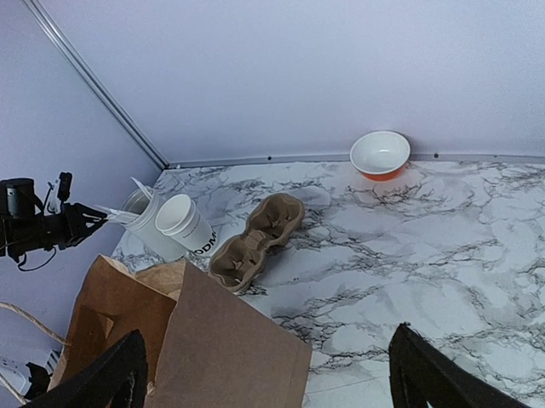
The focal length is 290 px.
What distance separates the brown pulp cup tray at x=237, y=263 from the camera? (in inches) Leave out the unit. 21.9
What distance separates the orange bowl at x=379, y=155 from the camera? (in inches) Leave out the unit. 21.8
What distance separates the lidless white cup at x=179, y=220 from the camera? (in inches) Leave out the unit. 21.8
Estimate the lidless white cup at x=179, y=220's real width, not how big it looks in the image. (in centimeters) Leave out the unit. 7.3
